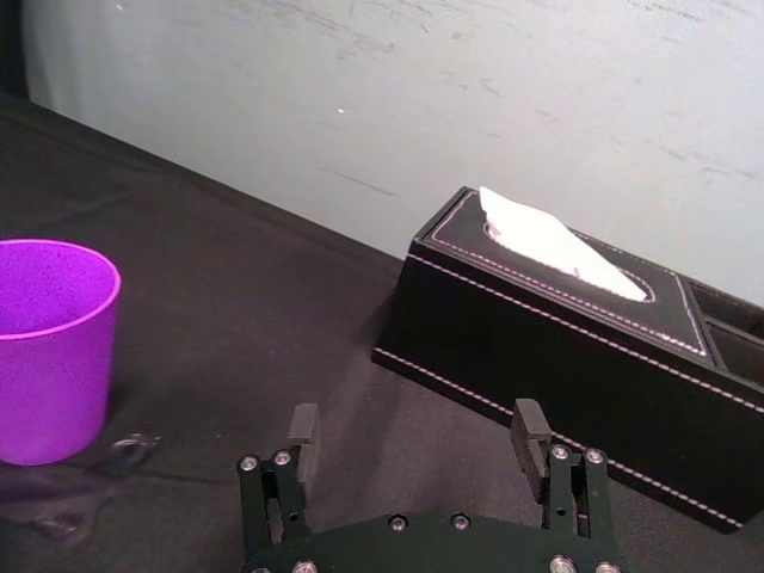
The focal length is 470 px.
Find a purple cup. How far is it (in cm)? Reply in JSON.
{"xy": [48, 346], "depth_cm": 16.1}
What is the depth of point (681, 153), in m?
0.54
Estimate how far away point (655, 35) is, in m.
0.50
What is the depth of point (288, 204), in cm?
76.9
